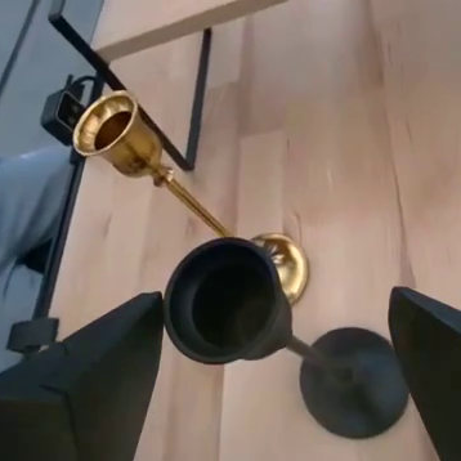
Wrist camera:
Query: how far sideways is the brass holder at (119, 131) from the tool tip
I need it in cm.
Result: 6.4 centimeters left.
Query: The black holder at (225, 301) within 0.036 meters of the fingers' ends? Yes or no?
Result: Yes.
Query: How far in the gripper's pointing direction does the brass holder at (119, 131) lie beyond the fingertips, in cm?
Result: 8.8 centimeters.
